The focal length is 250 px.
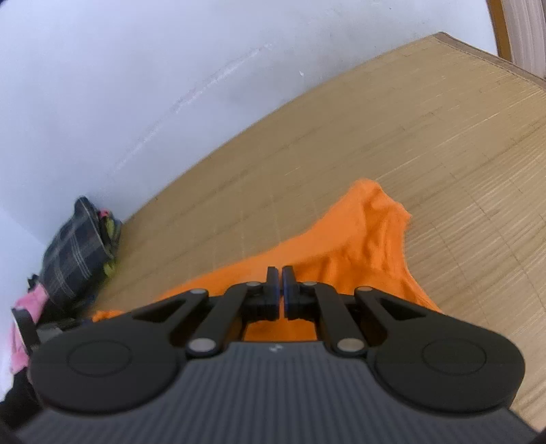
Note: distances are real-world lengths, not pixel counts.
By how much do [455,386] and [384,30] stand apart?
72.3cm

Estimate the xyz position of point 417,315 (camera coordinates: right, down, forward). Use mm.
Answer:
(47, 29, 73)

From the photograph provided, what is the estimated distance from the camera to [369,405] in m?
0.04

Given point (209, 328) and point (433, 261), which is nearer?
point (209, 328)

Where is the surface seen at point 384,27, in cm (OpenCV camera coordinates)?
(27.0, -51.5, 44.8)

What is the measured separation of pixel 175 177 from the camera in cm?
64.7

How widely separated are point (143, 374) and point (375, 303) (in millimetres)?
76

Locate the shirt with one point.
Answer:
[358, 239]

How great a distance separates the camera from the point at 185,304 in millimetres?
82

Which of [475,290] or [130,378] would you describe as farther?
[475,290]

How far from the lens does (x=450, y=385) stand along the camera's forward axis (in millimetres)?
39

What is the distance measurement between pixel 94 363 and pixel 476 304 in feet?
0.91

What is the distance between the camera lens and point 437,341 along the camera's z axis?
2.14 inches

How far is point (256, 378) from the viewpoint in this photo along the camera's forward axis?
1.90 inches

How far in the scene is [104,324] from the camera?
0.06m

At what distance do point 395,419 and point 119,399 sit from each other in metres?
0.06

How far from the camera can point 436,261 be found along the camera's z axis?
0.23 m

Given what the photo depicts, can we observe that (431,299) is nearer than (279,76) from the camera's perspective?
Yes
